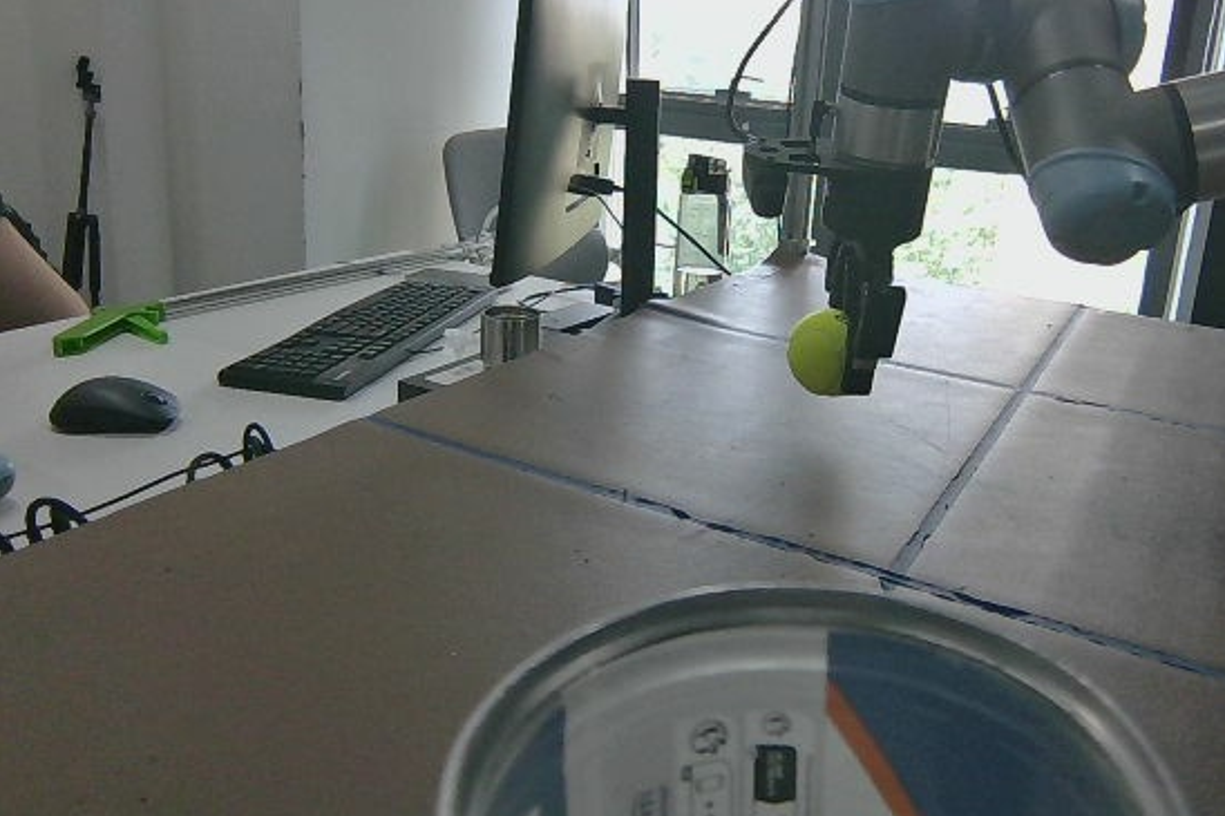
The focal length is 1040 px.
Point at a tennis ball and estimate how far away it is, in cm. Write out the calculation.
Location: (819, 336)
Edges: (810, 390), (823, 311)
Span in the image = sqrt((823 - 810)^2 + (390 - 311)^2) = 80 px
Real span ≈ 5.8 cm
Distance from the camera = focal length * real span / span in the image = 1040 * 5.8 / 80 = 75.4 cm
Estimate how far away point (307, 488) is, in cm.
64.0
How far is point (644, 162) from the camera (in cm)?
123.9
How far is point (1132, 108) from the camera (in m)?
0.617
